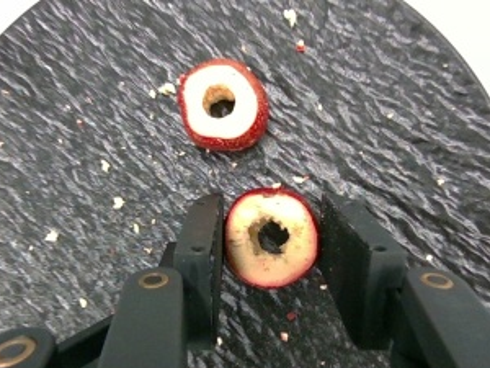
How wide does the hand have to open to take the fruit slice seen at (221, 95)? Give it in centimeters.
I'd estimate 2.8cm.

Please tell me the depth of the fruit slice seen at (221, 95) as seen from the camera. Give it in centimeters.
Estimated at 11.6cm.

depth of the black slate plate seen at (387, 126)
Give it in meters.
The camera is 0.119m from the black slate plate seen at (387, 126).

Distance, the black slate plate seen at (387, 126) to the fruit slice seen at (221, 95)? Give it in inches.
Around 2.2in, point to point.

